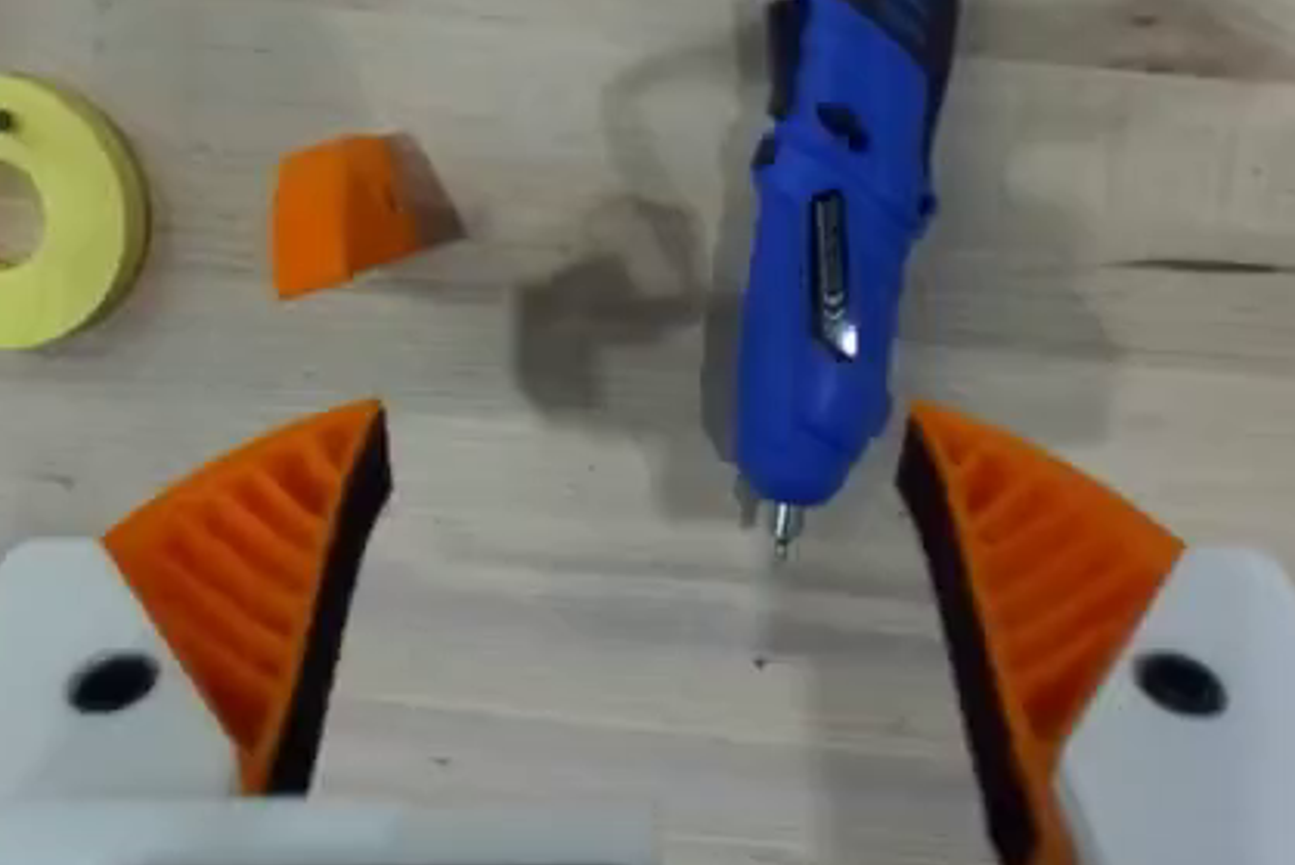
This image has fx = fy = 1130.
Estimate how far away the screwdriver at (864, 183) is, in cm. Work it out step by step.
Physical size ~ 5.4 cm
Edges: (750, 171), (932, 190)
Size in the image = sqrt((932 - 750)**2 + (190 - 171)**2) = 183 px
Depth = focal length * physical size / size in the image = 1130 * 5.4 / 183 = 33.3 cm
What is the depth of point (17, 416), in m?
0.395
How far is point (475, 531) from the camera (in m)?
0.396
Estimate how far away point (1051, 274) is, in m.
0.370
